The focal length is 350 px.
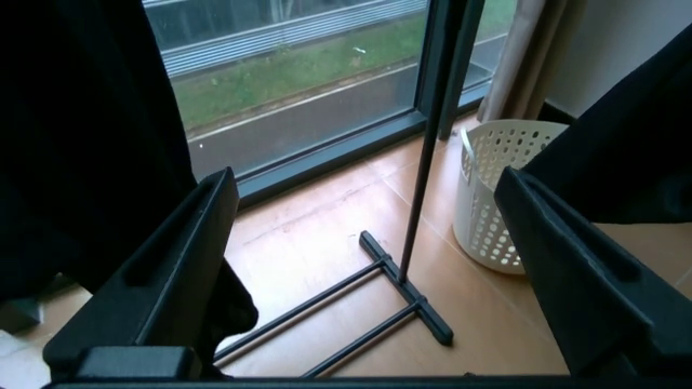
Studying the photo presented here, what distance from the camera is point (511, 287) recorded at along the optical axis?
3.368 feet

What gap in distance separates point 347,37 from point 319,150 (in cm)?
41.2

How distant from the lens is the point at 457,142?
1.493 meters

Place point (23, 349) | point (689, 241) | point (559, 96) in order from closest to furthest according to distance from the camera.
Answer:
point (23, 349) < point (689, 241) < point (559, 96)

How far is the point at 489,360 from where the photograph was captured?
88.6 centimetres

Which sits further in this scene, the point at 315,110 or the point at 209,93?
the point at 315,110

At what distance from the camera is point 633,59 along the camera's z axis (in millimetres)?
1248

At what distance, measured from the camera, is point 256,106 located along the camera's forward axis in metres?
1.107

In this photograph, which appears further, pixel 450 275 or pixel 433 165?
pixel 433 165

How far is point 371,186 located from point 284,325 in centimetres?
58.1

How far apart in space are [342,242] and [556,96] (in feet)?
3.842

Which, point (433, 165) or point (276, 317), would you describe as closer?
point (276, 317)

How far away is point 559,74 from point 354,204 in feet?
3.469

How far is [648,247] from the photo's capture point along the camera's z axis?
1.138 m

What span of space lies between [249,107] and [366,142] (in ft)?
1.575

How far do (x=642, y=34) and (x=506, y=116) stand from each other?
486 mm

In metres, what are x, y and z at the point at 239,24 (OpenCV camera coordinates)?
(-0.271, -0.454, 0.931)

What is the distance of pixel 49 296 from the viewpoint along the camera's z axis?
989 mm

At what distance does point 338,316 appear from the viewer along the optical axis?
3.158 ft

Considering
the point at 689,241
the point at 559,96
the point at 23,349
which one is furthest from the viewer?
the point at 559,96

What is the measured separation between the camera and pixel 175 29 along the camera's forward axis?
855mm

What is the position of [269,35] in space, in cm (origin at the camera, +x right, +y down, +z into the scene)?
(-20.4, -45.2, 99.2)

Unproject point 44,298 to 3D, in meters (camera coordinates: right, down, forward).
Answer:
(-0.830, 0.288, 0.981)
